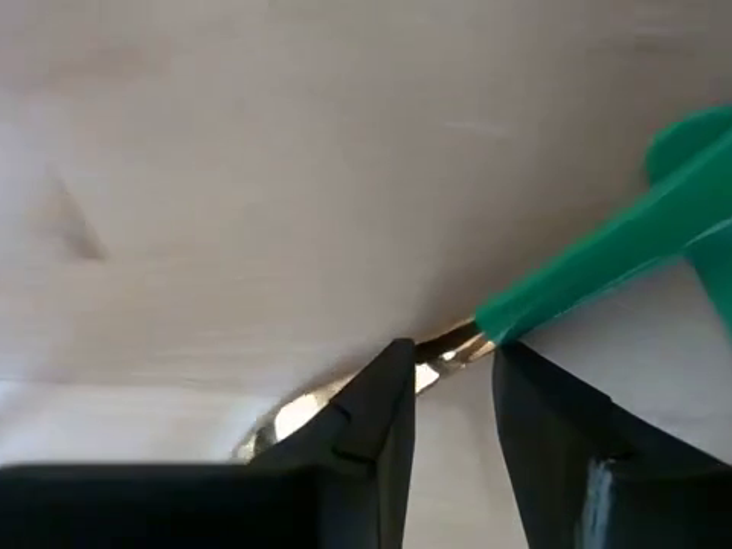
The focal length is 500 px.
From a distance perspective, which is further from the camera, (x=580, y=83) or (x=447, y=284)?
(x=447, y=284)

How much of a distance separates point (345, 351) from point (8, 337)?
17.4 cm

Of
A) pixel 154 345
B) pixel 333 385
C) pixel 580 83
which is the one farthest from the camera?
pixel 154 345

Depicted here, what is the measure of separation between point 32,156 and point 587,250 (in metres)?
0.157

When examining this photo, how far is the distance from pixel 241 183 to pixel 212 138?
1.2 cm

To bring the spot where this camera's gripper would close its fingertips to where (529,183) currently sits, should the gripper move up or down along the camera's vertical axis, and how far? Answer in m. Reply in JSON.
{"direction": "up", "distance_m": 0.035}

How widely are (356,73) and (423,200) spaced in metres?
0.028

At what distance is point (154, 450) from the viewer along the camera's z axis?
22.5 cm

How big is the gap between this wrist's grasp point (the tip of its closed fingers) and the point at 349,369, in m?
0.044

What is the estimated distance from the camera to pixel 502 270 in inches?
4.11

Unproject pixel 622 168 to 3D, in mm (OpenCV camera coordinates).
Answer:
(45, -19, 83)

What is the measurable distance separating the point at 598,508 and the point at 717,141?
0.057 metres

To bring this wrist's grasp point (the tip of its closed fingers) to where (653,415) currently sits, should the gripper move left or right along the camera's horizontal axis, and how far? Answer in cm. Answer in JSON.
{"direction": "right", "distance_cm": 4.0}

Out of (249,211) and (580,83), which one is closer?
(580,83)

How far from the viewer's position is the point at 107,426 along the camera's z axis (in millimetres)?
233

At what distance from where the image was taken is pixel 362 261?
0.394 ft

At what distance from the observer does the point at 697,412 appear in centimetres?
9.5

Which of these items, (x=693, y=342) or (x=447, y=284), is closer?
(x=693, y=342)

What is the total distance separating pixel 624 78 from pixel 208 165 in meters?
0.095

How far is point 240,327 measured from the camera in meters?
0.154

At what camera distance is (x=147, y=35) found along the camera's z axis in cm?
11.5

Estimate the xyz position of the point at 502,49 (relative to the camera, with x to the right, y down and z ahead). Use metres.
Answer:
(0.023, -0.039, 0.083)

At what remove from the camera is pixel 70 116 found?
0.140m

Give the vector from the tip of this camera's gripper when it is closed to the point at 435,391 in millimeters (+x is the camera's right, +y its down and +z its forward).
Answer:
(-3, 13, 22)

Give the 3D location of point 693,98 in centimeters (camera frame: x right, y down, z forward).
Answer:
(5.2, -2.8, 7.3)

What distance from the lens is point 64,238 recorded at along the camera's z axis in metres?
0.170

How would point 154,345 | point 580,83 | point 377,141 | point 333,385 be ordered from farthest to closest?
point 154,345
point 333,385
point 377,141
point 580,83
